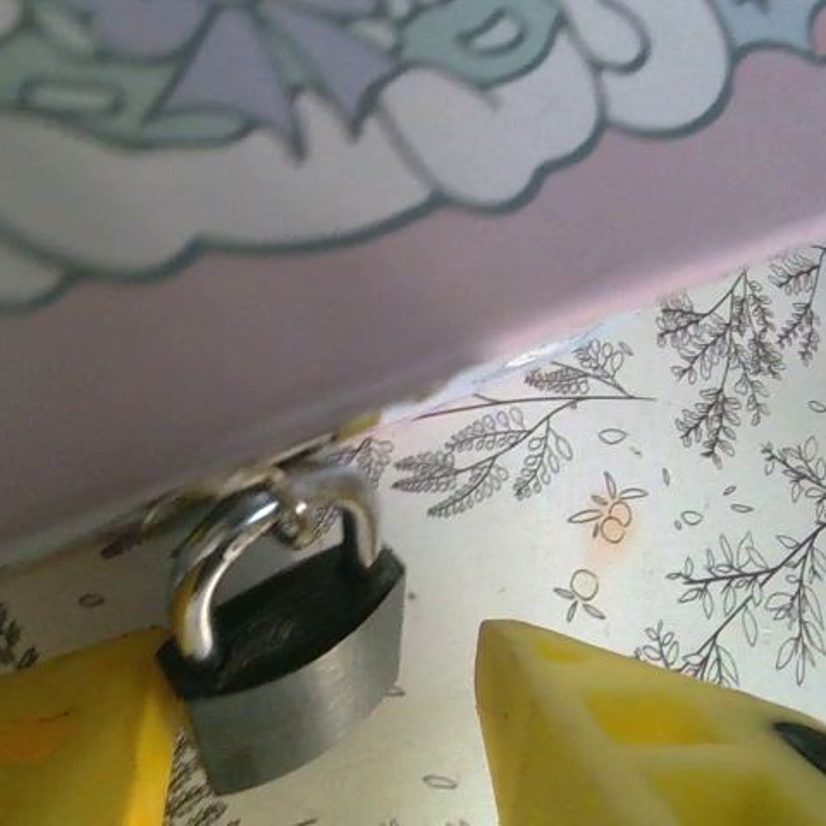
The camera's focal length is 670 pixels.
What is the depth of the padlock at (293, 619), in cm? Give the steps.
Physical size ~ 3.4 cm
Edge pixels: (166, 672), (403, 574)
Size in the image = sqrt((403 - 166)**2 + (672 - 574)**2) = 256 px
Distance = focal length * physical size / size in the image = 670 * 3.4 / 256 = 8.9 cm
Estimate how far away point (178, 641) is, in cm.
8.1
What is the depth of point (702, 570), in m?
0.133
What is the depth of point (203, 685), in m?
0.080
